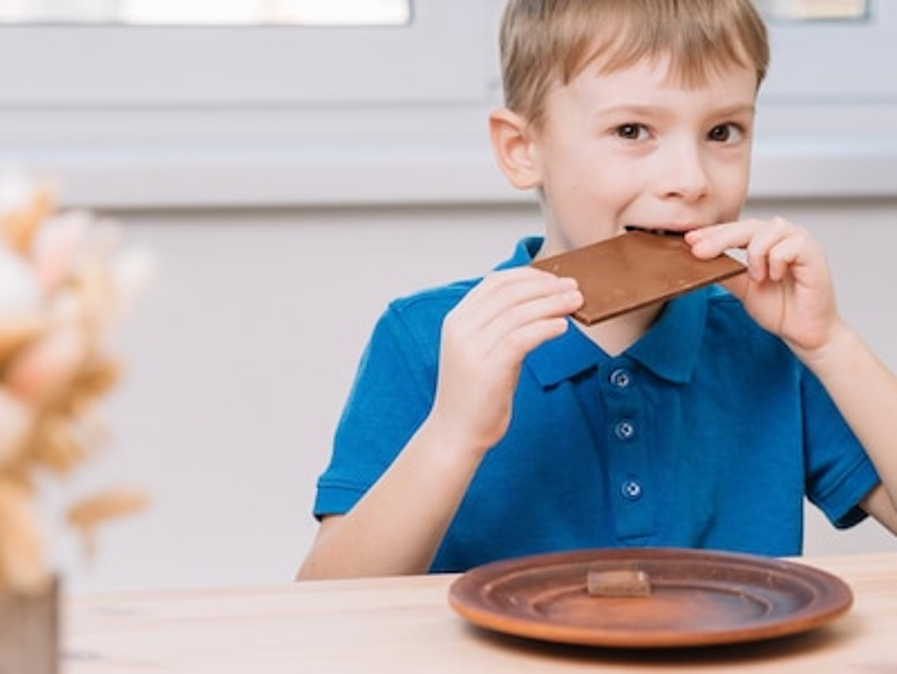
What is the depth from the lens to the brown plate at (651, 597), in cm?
167.7
